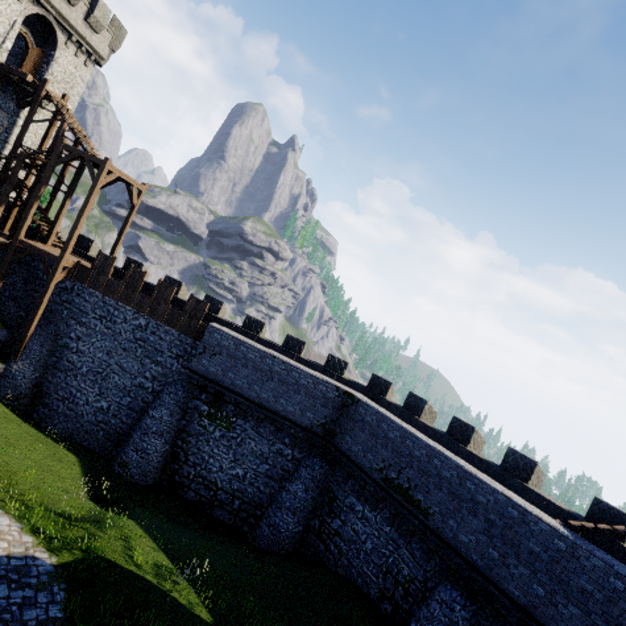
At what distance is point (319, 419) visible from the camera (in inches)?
832

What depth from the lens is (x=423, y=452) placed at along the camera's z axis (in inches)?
670

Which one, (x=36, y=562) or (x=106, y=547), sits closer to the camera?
(x=36, y=562)

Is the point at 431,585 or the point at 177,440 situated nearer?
the point at 431,585

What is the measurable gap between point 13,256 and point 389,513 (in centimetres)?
2340

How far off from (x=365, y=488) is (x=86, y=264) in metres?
20.4

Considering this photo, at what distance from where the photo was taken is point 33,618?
1001 cm

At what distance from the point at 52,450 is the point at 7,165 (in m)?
17.7

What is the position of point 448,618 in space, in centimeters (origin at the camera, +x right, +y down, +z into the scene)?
(447, 1008, 1404)

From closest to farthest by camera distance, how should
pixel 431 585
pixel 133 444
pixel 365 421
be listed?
pixel 431 585, pixel 365 421, pixel 133 444

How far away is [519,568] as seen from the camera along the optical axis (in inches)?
525

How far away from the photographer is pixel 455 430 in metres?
20.9

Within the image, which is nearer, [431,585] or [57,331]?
[431,585]

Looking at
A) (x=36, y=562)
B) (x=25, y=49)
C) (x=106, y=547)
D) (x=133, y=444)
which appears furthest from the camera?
(x=25, y=49)

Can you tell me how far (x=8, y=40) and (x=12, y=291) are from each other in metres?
15.1

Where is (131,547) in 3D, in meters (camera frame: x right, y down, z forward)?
(-6.16, 7.97, 14.29)

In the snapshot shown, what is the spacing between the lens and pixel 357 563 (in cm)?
1808

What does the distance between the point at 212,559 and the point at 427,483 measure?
886cm

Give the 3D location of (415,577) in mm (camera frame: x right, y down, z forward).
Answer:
(3893, 10036, 16097)

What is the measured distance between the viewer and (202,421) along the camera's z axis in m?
22.4

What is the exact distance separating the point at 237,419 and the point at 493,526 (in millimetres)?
12814

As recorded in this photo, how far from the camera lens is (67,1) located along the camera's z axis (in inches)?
1050

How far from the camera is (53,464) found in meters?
19.2
